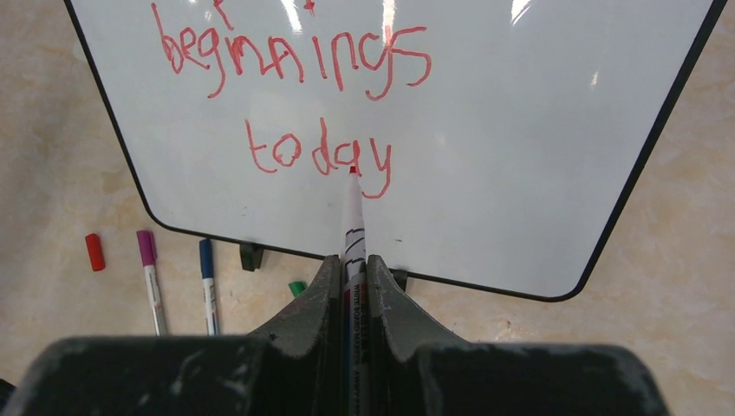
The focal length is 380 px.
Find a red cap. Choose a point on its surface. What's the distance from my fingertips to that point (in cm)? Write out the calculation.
Where the fingertips would meet: at (357, 262), depth ≈ 14.9 cm
Red cap: at (93, 238), depth ≈ 41.9 cm
Ahead = object depth - fingertip depth = 41.9 - 14.9 = 27.0 cm
Right of the fingertips ≈ -30.7 cm
Down from the fingertips ≈ 1.1 cm
Distance = √(ahead² + right² + down²) = √(27.0² + (-30.7)² + 1.1²) = 40.9 cm
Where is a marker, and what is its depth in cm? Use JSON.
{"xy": [146, 246], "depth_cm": 40.6}
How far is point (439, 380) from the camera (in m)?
0.03
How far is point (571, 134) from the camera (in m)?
0.24
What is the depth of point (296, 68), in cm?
26.2
